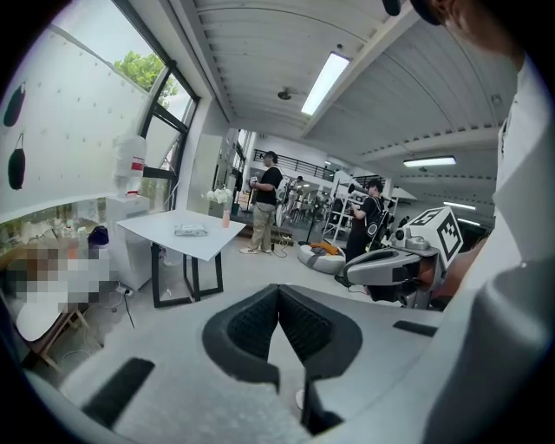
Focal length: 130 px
[request] Does the camera see point [259, 125] at a greater distance than point [218, 194]? Reply YES or NO.
[reply] YES.
[request] Point [282, 147] and point [256, 261]: which one is nearer to the camera?
[reply] point [256, 261]
[request] Identify whichever of point [171, 267] and point [277, 107] lies farther from the camera.
[reply] point [277, 107]
[request] is point [200, 193] closer than 4.5 m to the camera
Reply YES or NO.
[reply] YES.
